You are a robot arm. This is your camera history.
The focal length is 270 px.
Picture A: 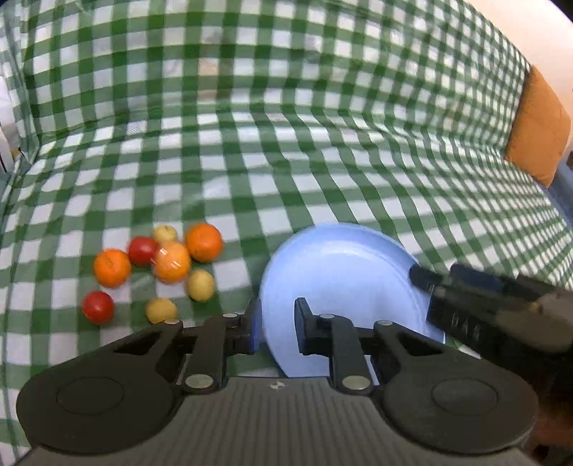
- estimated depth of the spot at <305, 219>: 31.2 centimetres
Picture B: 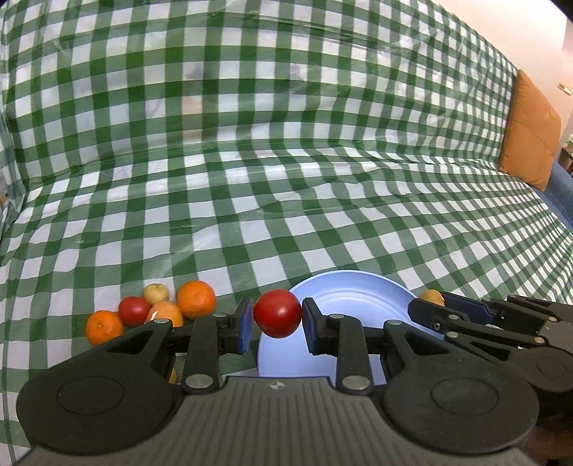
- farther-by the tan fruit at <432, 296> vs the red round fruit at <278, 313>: 4.0 centimetres
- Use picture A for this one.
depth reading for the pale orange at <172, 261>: 22.7 centimetres
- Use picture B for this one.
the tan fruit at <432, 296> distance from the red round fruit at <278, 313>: 12.4 centimetres
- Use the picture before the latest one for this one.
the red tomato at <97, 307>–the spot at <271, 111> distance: 42.1 centimetres
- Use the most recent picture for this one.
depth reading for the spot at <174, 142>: 39.7 centimetres
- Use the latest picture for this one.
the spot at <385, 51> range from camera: 40.9 centimetres
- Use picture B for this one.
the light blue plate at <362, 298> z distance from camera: 27.7 centimetres
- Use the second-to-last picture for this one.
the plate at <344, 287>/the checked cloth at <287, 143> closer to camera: the plate
